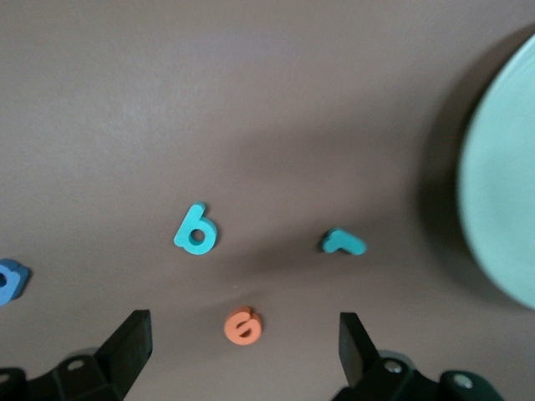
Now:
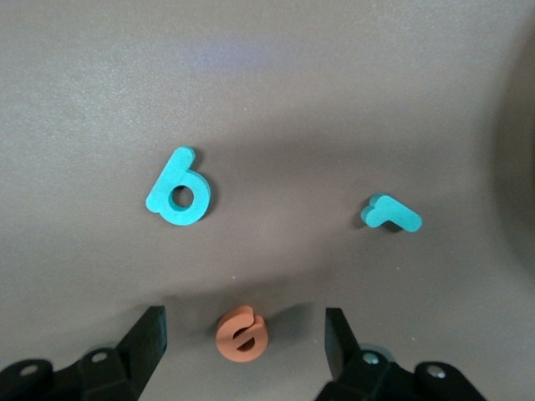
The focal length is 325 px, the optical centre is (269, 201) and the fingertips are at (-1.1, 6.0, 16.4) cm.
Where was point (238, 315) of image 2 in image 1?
[240, 312]
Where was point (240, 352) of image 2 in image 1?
[241, 338]
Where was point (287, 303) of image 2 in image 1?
[273, 303]
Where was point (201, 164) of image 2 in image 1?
[210, 212]
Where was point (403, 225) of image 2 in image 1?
[352, 250]
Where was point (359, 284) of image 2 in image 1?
[324, 291]
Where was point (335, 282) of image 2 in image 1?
[306, 290]
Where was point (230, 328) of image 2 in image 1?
[234, 321]
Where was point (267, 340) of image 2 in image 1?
[261, 330]
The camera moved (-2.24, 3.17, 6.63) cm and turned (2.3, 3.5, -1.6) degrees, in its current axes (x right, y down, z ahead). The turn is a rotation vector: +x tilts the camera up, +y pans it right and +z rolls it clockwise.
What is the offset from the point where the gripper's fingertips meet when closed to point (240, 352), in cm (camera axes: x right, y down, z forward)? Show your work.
Match in image 1: (241, 338)
Lens distortion: small
Corrected for the turn = (241, 338) rotated by (-2.3, -3.5, 1.6) degrees = (216, 354)
Shift in x = 216 - 240 = -24 px
Pixels from centre = 216 - 269 = -53 px
Depth = (focal length * move right - pixels from centre * move ahead) / shift = (325 * (-2.24) - (-53) * 6.63) / (-24) = (-728 - (-351.39)) / (-24) = -376.61 / (-24) = 15.7 cm
Right of the camera = (x - centre x) * depth / focal length = (240 - 269) * 15.7 / 325 = -1.4 cm
Down from the camera = (y - centre y) * depth / focal length = (352 - 201) * 15.7 / 325 = 7.3 cm
From the fingertips = (right, down, depth) - fingertips = (-1.4, 7.3, 15.7) - (-1.1, 6.0, 16.4) = (-0.3, 1.3, -0.7) cm
Between the fingers? maybe
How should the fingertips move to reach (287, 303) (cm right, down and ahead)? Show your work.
Match in image 1: (273, 303)
Lens distortion: small
Corrected for the turn = (273, 303) rotated by (-2.3, -3.5, 1.6) degrees = (250, 317)
Shift in x = 250 - 287 = -37 px
Pixels from centre = 250 - 269 = -19 px
Depth = (focal length * move right - pixels from centre * move ahead) / shift = (325 * (-2.24) - (-19) * 6.63) / (-37) = (-728 - (-125.97)) / (-37) = -602.03 / (-37) = 16.3 cm
Right of the camera = (x - centre x) * depth / focal length = (287 - 269) * 16.3 / 325 = 0.9 cm
Down from the camera = (y - centre y) * depth / focal length = (303 - 201) * 16.3 / 325 = 5.1 cm
From the fingertips = (right, down, depth) - fingertips = (0.9, 5.1, 16.3) - (-1.1, 6.0, 16.4) = (2.0, -0.9, -0.1) cm
Between the fingers? maybe
